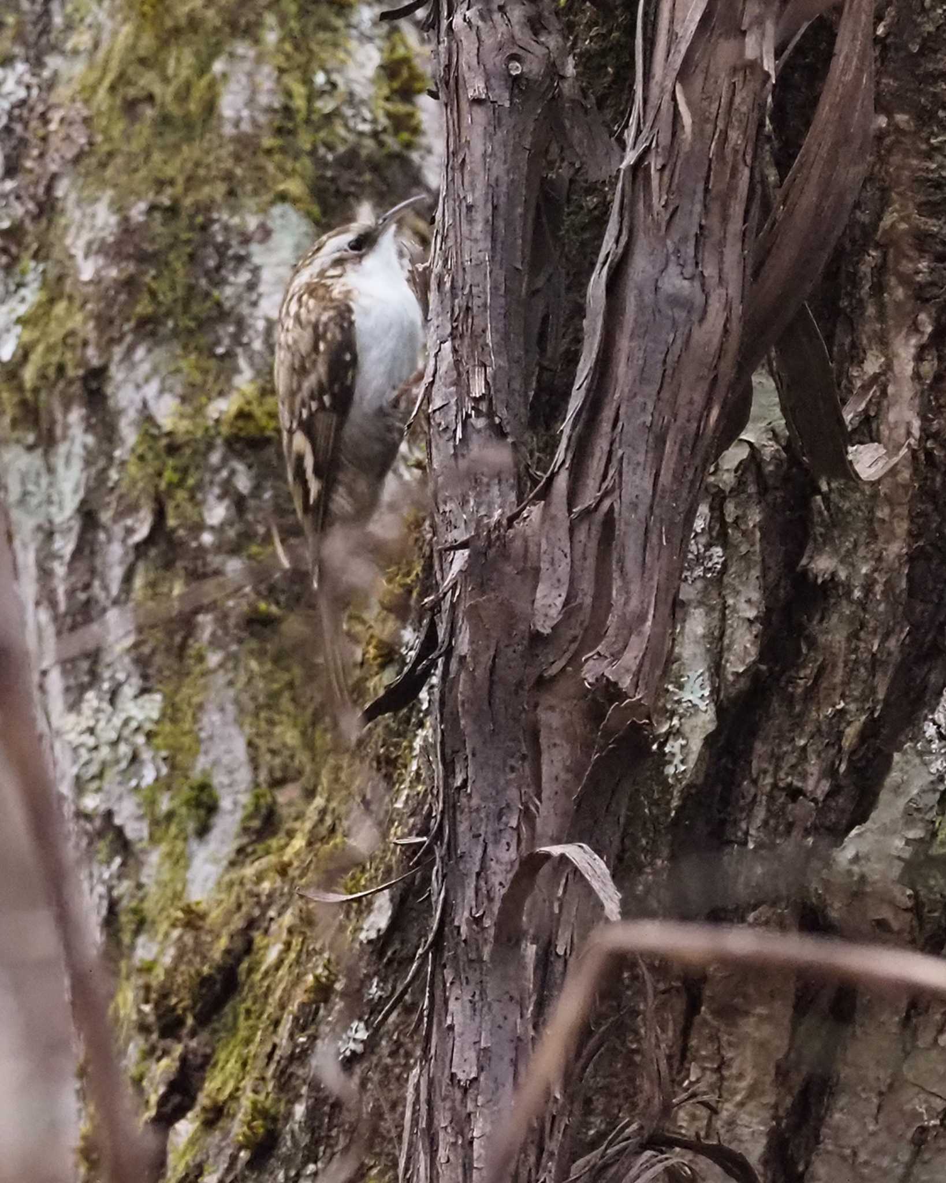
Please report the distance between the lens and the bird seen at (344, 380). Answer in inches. 19.1 inches
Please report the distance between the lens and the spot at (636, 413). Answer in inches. 10.2 inches
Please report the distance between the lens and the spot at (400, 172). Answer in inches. 16.7 inches
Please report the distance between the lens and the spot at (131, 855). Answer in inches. 14.9 inches
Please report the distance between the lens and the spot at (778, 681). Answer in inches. 11.6 inches
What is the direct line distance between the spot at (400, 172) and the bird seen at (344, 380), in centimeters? 7.3 centimeters
